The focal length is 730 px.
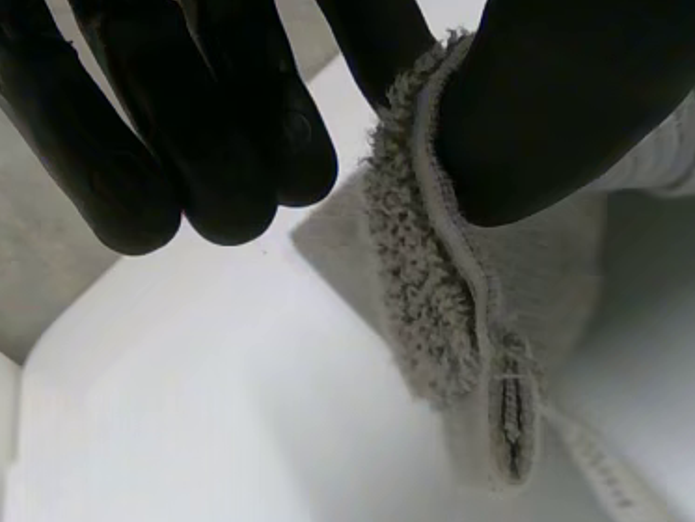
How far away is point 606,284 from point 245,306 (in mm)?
228

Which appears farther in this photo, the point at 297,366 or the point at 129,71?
the point at 297,366

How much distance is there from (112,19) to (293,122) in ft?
0.117

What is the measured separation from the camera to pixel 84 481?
0.419m

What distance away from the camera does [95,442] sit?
1.456 ft

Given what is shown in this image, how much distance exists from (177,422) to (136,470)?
34mm

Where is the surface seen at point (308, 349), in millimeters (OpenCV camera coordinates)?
(-20, 44, 368)

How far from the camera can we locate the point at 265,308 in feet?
1.381

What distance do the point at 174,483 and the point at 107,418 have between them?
111mm

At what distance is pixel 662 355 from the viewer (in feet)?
0.789

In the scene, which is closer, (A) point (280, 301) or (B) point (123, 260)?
(A) point (280, 301)

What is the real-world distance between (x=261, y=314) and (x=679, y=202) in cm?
23.0

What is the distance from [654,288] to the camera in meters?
0.259

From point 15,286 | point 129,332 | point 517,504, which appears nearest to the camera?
point 517,504

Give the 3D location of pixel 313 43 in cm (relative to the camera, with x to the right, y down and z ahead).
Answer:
(-3.0, -19.3, 64.5)

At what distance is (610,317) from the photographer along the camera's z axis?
26.2 cm

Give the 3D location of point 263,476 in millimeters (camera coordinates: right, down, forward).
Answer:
(-38, 96, 326)

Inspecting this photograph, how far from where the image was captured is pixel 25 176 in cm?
59.7

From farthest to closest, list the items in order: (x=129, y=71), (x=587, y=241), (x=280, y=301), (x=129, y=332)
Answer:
(x=129, y=332) → (x=280, y=301) → (x=587, y=241) → (x=129, y=71)

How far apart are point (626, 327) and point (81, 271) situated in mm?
512

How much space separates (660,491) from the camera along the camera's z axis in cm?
21.4

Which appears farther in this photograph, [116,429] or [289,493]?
[116,429]

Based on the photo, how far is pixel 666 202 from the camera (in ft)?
0.921
